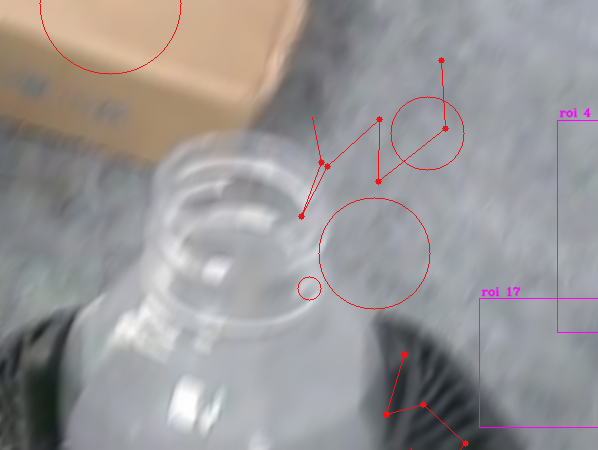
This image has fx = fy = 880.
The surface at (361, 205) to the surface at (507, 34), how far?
88 millimeters
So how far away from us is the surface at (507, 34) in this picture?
309 millimeters
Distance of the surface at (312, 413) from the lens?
116 millimeters
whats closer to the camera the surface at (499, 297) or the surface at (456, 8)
the surface at (499, 297)
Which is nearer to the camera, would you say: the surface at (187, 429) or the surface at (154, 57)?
the surface at (187, 429)
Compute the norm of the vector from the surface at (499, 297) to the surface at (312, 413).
163 millimeters
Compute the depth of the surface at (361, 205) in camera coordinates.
273 millimeters
